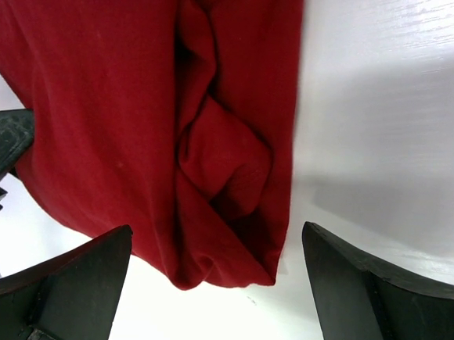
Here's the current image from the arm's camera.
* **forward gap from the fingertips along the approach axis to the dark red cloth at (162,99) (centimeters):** 2.9
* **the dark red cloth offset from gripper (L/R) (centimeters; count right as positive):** -2.1
